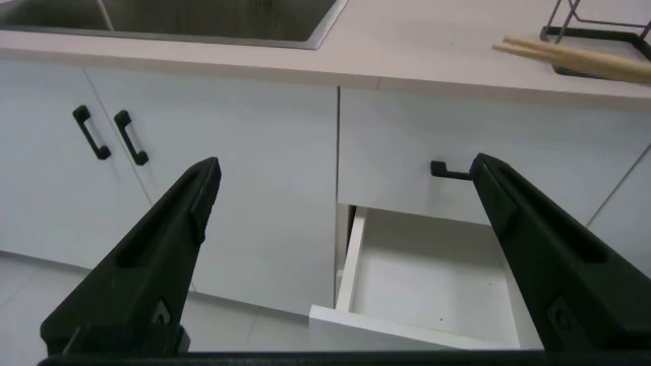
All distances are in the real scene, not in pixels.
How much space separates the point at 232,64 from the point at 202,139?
0.161 metres

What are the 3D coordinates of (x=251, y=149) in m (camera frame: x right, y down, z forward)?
(-0.112, -0.061, 0.533)

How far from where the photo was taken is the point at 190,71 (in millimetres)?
442

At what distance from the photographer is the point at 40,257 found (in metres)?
1.005

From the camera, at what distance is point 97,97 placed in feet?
1.741

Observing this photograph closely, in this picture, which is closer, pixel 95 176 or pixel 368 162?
pixel 368 162

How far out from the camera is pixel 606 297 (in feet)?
0.228

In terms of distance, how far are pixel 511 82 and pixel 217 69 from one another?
1.184 ft

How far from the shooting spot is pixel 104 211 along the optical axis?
0.753m

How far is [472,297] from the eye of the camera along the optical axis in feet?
2.076

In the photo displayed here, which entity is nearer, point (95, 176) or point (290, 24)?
point (95, 176)

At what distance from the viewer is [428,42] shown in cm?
48.3

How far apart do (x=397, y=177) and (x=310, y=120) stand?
15.8 centimetres

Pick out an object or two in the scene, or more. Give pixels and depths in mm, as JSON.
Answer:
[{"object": "open drawer", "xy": [427, 285], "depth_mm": 654}]

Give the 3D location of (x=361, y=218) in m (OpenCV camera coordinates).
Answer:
(0.071, 0.053, 0.592)

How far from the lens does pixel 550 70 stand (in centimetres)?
40.3

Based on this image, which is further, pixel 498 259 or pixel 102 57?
pixel 498 259

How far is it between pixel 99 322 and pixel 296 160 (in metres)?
0.470
